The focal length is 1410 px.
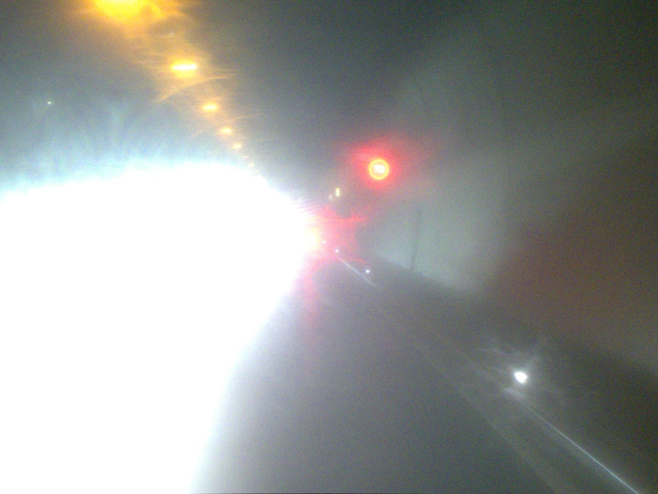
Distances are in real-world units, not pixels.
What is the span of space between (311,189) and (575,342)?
65.9ft

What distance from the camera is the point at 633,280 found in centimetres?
1329

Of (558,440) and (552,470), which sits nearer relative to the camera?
(552,470)

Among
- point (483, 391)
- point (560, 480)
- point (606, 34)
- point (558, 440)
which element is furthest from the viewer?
point (606, 34)

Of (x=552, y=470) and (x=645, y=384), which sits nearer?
(x=552, y=470)

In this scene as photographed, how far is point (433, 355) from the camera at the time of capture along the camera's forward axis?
15.7 meters

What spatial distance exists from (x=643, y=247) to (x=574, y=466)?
194 inches

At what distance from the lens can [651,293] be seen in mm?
12657

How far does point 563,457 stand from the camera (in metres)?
8.83

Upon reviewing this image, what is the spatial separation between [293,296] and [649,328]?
22.7 m

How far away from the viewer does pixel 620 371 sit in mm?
12707

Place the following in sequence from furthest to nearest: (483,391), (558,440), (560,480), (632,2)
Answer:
1. (632,2)
2. (483,391)
3. (558,440)
4. (560,480)

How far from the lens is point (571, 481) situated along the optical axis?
27.3 ft

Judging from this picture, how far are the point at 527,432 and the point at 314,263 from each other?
2495 centimetres

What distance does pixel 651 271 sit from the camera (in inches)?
518

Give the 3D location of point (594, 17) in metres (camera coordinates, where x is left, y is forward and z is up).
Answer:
(-2.78, 14.84, 2.39)

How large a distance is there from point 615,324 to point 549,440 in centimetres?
455

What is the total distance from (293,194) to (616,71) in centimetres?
2096

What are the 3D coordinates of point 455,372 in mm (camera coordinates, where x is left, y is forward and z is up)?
(-1247, 13870, -1223)

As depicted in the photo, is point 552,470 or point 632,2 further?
point 632,2

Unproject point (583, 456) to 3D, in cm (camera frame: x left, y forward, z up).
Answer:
(-150, 833, -123)

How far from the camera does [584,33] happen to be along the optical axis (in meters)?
15.3

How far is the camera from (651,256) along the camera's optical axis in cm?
1291
